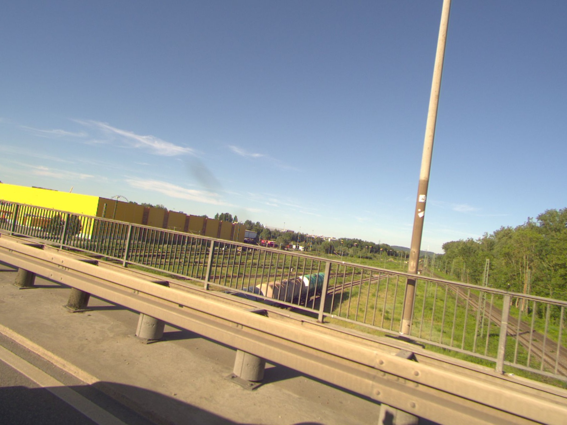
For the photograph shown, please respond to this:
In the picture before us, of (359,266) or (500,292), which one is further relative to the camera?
(359,266)

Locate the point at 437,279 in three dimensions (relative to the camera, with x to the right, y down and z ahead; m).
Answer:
(2.12, 0.89, 4.79)

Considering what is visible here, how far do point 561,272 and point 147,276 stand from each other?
87714 millimetres

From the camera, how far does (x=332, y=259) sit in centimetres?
563

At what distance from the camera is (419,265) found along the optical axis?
5.32 metres

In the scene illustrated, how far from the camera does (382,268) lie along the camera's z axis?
523cm

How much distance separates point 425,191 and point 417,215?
37 centimetres

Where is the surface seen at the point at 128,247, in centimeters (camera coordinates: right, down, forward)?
(-357, 79, 807)

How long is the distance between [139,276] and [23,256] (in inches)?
2313

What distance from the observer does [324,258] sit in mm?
5676

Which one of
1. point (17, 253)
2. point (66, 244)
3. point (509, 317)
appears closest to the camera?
point (509, 317)

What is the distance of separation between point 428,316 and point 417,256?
61016 mm

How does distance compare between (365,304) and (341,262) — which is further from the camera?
(365,304)

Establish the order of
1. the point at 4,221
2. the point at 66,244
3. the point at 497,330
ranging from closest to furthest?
1. the point at 66,244
2. the point at 4,221
3. the point at 497,330

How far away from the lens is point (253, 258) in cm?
643

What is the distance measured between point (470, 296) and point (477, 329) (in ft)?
174

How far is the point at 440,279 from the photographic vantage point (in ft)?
15.7

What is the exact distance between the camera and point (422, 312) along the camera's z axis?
60.8 metres

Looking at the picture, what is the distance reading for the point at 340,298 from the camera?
67.2m

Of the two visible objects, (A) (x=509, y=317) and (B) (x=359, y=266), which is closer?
(A) (x=509, y=317)

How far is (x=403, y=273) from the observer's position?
506 cm

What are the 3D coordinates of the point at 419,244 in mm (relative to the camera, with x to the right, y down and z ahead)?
(2064, 479, 5314)

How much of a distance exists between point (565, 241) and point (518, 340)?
4310 cm
